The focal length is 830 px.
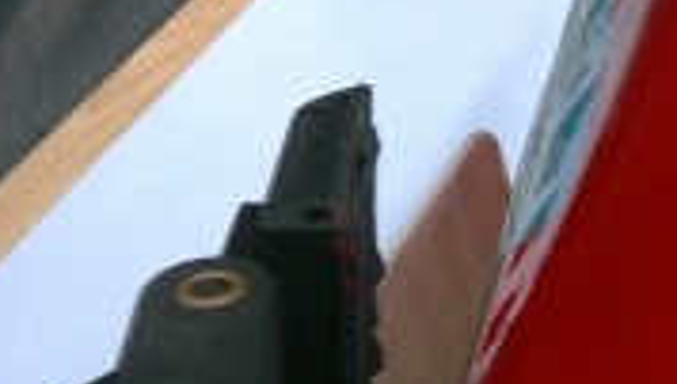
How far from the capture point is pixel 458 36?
36.5 centimetres

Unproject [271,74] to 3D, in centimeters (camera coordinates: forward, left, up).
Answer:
(37.4, 3.0, 5.4)

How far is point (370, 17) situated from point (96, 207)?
149mm

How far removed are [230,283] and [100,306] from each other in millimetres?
253

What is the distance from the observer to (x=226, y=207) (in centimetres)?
33.2

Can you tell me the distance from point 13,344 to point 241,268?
263mm

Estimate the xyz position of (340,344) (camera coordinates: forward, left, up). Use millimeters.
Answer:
(84, 0, -15)

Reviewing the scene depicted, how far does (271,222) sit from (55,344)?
251 mm

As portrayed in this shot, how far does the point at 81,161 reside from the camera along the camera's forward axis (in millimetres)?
376

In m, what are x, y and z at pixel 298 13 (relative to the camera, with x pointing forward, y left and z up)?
(0.397, 0.019, 0.087)

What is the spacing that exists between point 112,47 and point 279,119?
1.123 m

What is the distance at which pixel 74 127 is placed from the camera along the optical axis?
0.403 meters

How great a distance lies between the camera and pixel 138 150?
362 millimetres

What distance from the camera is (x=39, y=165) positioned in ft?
1.273

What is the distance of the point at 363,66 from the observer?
36.6cm

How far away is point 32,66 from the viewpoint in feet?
4.634

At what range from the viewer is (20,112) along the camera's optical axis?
1347mm
